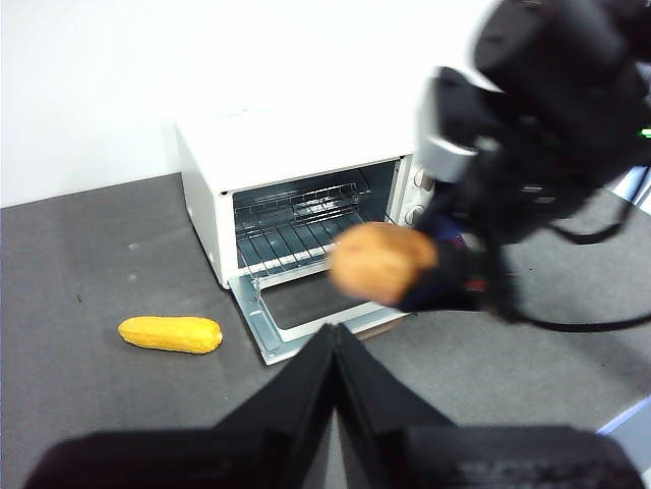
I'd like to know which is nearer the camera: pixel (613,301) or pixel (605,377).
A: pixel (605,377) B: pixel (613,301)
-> A: pixel (605,377)
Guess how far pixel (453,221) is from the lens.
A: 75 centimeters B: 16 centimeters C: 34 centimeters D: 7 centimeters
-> C: 34 centimeters
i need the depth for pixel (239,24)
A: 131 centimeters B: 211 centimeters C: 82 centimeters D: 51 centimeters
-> C: 82 centimeters
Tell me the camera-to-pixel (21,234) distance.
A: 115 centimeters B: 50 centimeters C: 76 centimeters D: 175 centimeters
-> C: 76 centimeters
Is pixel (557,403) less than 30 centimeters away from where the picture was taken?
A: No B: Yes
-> A: No
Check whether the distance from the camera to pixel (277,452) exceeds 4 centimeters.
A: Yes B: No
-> A: Yes
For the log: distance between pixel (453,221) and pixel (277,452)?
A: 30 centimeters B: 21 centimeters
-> A: 30 centimeters
